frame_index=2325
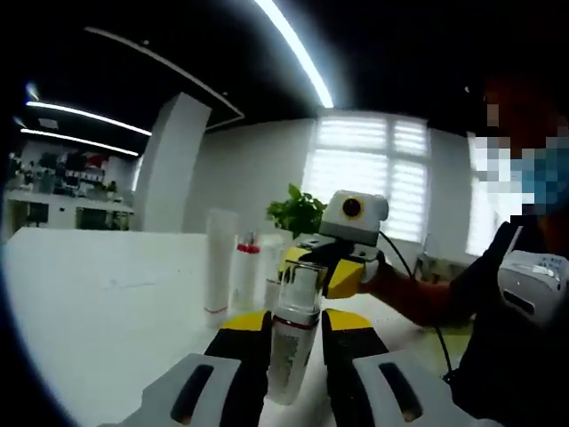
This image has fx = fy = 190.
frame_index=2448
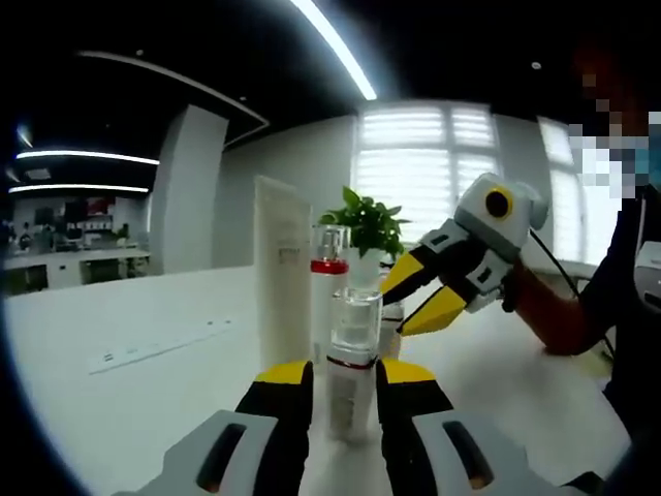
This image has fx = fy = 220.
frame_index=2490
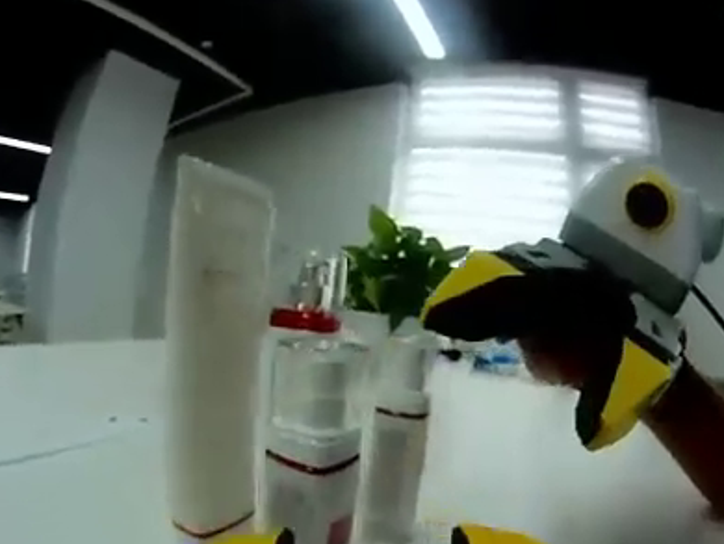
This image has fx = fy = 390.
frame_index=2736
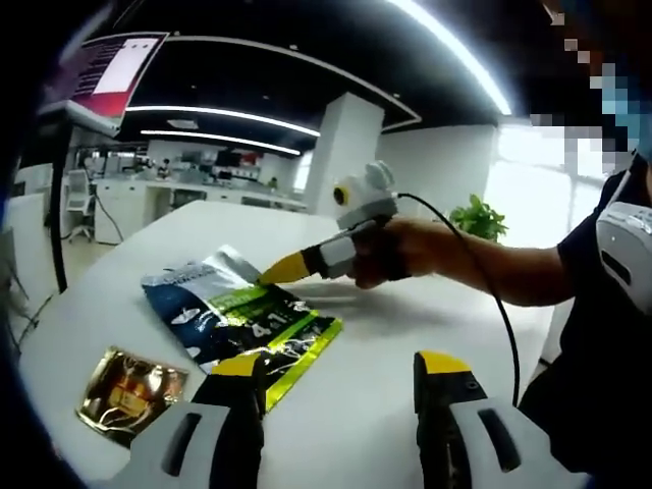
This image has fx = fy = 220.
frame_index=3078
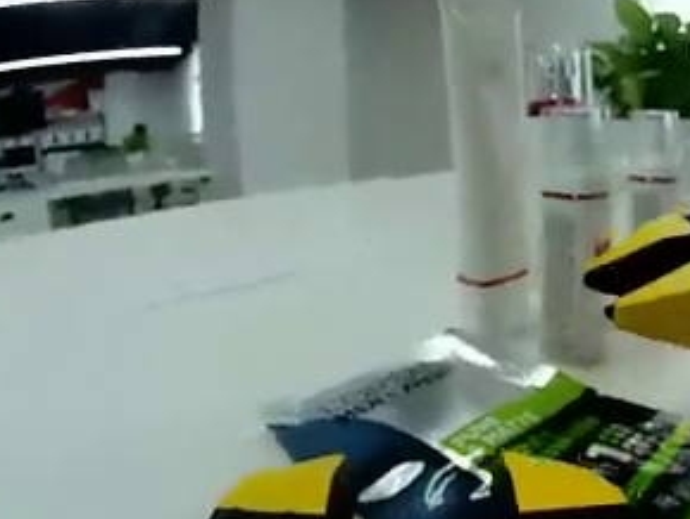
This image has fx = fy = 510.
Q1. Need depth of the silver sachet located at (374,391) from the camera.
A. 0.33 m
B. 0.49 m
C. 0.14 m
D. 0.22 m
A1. D

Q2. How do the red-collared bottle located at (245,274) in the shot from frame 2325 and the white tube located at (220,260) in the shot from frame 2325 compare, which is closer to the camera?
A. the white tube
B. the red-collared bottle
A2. A

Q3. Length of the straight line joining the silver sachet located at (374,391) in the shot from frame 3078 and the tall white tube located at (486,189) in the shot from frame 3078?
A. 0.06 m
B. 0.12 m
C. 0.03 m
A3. B

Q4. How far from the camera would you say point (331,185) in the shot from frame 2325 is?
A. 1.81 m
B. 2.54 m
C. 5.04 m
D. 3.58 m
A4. B

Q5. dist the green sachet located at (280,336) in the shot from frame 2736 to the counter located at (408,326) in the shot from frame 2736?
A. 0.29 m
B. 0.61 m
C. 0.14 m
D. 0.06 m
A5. C

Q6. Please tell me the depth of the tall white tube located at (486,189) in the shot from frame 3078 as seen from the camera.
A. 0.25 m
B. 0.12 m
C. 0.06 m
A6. A

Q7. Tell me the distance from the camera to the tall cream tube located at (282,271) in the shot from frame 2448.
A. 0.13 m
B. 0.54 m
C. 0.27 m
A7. A

